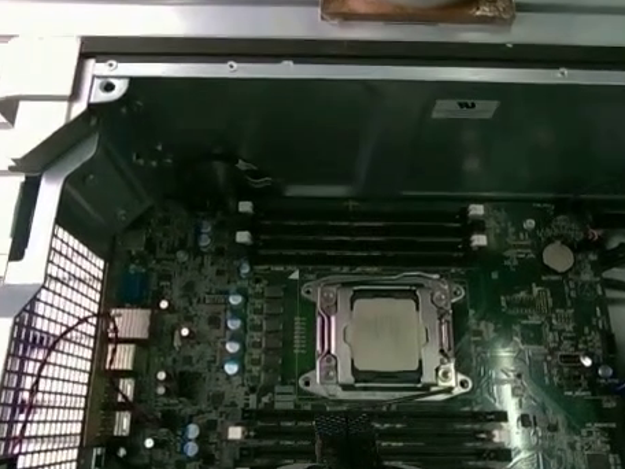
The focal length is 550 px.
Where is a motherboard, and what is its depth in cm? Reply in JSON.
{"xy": [447, 322], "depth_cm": 33.2}
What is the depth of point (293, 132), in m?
0.281
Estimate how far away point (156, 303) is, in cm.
33.8
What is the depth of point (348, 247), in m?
0.352
